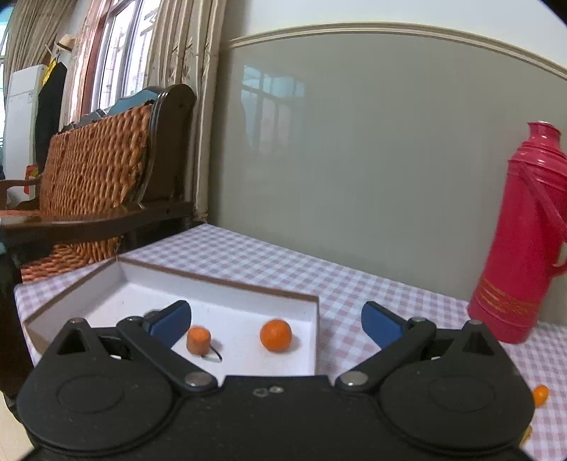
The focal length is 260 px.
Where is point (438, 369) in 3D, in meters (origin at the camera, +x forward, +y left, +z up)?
(0.054, -0.042, -0.034)

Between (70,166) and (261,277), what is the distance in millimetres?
1131

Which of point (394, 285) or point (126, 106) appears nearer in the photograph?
point (394, 285)

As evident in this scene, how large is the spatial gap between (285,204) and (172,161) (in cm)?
33.0

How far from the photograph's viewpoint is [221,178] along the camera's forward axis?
2.392 feet

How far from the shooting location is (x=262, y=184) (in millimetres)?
663

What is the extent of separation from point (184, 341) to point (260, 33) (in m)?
0.731

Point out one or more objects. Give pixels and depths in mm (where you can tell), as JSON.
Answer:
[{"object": "worktop", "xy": [354, 280], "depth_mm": 487}, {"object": "shallow white tray", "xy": [220, 294], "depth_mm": 359}, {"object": "woven rattan chair", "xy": [96, 163], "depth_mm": 741}, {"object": "red thermos flask", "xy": [525, 241]}, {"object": "round orange fruit", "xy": [275, 335], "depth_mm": 284}]

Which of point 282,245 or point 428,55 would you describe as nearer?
point 428,55

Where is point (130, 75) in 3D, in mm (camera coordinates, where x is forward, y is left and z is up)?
(1114, 833, 943)

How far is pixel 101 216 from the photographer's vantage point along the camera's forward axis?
0.487m

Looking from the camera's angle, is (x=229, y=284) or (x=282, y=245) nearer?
(x=229, y=284)

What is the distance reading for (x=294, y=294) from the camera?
13.53 inches

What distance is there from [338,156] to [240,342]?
428 millimetres

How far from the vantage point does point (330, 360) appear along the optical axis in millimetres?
287

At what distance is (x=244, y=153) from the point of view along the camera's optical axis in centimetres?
66.9

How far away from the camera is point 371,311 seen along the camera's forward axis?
11.9 cm

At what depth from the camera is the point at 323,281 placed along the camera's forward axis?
47.9 centimetres
